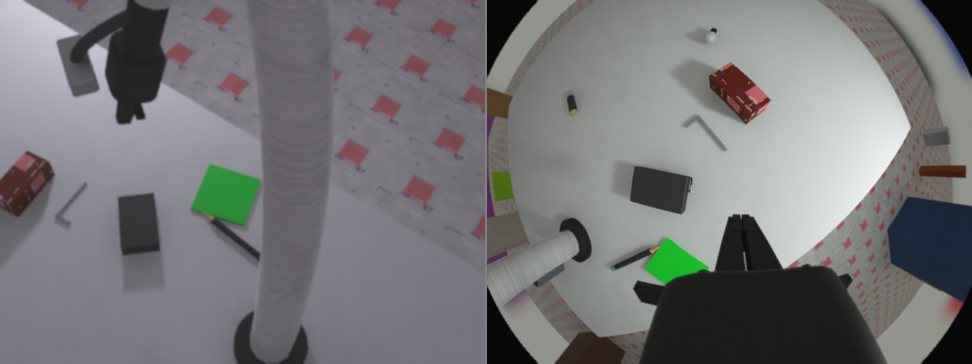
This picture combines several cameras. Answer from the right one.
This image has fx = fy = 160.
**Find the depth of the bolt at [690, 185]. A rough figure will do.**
218 millimetres

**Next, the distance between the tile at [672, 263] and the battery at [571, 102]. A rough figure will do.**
359 millimetres

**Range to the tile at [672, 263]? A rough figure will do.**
222 millimetres

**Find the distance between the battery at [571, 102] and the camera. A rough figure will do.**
186 millimetres

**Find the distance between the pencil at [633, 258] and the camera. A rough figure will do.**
213 millimetres

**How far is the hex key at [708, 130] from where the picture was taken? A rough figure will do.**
216 millimetres

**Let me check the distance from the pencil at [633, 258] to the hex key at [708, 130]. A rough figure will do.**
233 millimetres

